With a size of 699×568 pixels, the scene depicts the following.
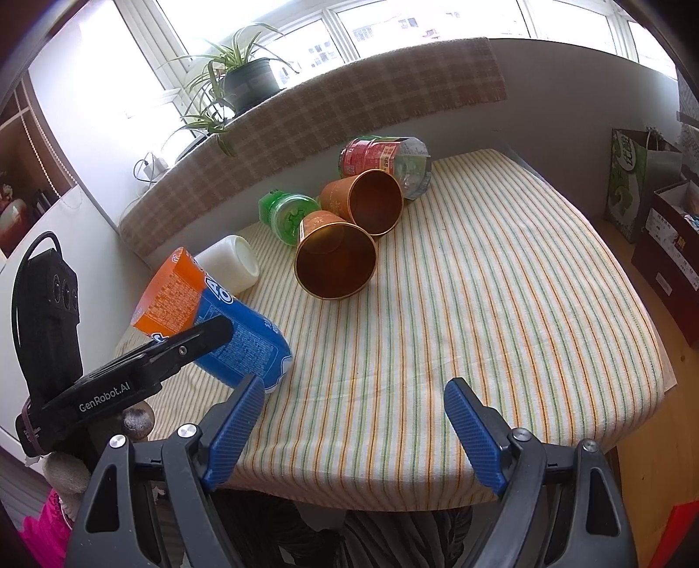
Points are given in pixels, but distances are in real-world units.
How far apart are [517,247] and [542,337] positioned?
0.093 metres

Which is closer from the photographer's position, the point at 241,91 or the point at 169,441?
the point at 169,441

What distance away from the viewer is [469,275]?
211 mm

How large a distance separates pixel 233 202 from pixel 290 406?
45.3 centimetres

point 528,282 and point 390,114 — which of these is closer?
point 528,282

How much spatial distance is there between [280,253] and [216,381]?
188mm

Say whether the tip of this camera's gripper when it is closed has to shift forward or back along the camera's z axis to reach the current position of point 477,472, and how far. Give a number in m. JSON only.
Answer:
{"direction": "back", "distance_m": 0.061}

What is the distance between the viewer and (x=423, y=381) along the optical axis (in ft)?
0.567

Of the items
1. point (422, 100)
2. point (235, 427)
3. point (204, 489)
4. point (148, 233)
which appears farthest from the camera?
point (148, 233)

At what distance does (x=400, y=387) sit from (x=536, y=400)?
0.093 m

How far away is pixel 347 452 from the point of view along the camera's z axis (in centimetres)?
15.8

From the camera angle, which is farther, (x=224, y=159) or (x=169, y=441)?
(x=224, y=159)

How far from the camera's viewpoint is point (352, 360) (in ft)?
0.672

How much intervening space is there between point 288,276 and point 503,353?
9.49 inches

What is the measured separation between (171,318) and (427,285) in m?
0.195

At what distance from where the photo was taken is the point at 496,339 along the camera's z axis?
167mm

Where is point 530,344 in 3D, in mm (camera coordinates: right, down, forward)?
(122, 29, 153)

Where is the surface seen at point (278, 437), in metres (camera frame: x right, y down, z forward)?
(-0.055, 0.104, 0.182)

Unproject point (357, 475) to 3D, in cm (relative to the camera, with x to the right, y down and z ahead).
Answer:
(0.4, 11.1, 14.6)

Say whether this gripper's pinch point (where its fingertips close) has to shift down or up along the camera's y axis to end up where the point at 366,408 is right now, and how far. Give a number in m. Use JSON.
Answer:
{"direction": "down", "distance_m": 0.037}

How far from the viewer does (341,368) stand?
0.204 meters

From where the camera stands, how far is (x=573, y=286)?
15.8cm

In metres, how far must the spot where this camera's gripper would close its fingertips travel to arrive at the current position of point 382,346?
0.077

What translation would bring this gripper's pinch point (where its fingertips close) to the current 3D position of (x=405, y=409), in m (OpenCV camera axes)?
(0.034, 0.035, 0.035)

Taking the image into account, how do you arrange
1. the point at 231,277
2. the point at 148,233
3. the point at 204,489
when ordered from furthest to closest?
the point at 148,233 → the point at 231,277 → the point at 204,489

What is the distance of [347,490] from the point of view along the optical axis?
0.150 metres

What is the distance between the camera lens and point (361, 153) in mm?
294
